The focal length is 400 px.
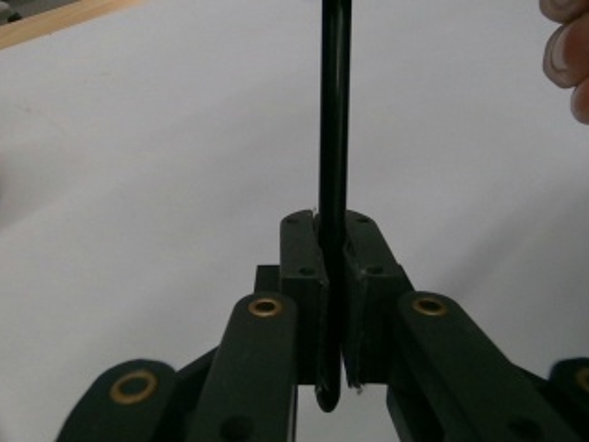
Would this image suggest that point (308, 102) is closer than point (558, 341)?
No

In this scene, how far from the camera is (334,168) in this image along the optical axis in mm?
88

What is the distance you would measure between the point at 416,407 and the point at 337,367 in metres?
0.025

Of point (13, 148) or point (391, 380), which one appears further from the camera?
point (13, 148)

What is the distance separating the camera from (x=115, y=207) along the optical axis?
0.228 m

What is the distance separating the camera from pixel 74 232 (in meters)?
0.217

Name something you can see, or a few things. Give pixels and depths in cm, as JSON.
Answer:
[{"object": "brush", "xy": [334, 118], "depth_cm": 8.5}]

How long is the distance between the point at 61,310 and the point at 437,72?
0.962 feet

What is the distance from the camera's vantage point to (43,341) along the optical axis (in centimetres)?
18.0

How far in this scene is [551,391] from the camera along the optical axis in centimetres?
6.0

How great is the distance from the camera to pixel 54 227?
219 mm

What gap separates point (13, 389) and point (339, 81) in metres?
0.186

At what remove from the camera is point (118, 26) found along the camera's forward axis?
0.353 meters

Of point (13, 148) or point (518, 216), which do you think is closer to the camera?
point (518, 216)

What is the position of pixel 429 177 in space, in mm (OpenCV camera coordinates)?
(81, -26, 240)

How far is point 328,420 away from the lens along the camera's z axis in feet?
0.530

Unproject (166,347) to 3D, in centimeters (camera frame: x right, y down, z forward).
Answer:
(-5.8, 5.7, 17.9)

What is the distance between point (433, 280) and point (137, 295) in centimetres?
14.6
